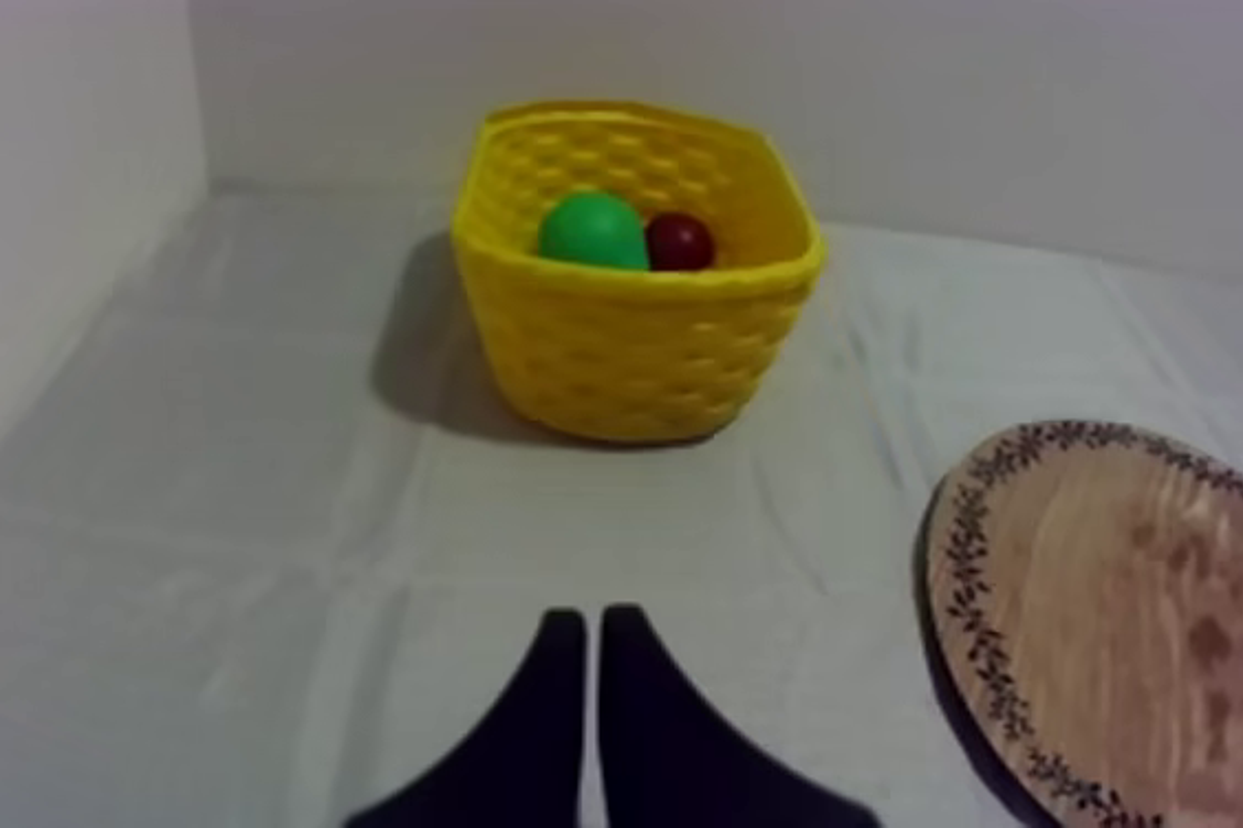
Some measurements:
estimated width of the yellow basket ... 0.170 m.
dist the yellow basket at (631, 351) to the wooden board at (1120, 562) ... 0.283 m.
